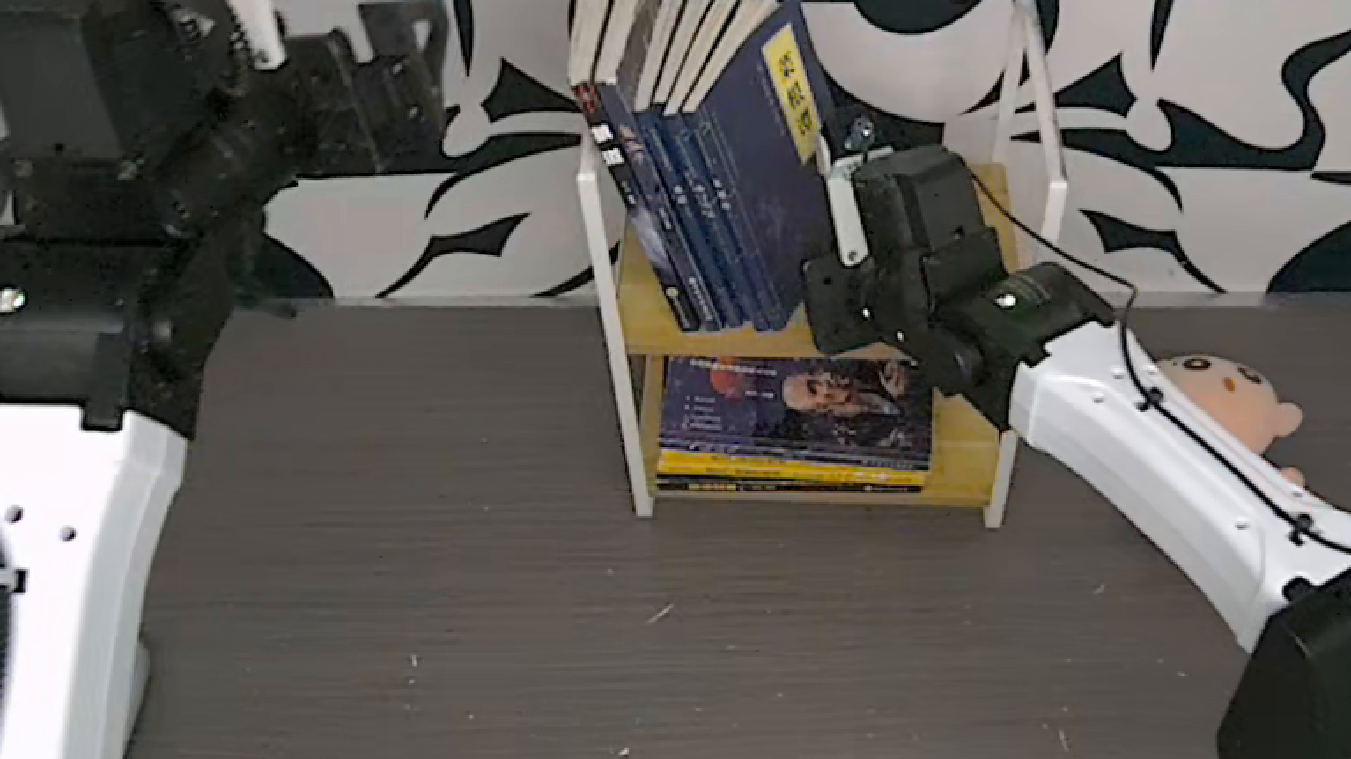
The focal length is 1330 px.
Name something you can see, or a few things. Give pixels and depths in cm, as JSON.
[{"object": "purple book orange calligraphy", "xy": [613, 111], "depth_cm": 80.4}]
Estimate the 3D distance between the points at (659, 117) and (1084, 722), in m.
0.526
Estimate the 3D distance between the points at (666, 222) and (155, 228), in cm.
41.5
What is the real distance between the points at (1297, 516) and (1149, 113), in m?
0.641
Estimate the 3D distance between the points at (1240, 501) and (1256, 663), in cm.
7.4
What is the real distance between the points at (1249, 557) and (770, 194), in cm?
43.9
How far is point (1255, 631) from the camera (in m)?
0.584
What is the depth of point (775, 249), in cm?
91.1
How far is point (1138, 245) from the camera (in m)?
1.248
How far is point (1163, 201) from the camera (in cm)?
121.7
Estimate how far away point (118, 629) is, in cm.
45.6
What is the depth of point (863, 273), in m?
0.821
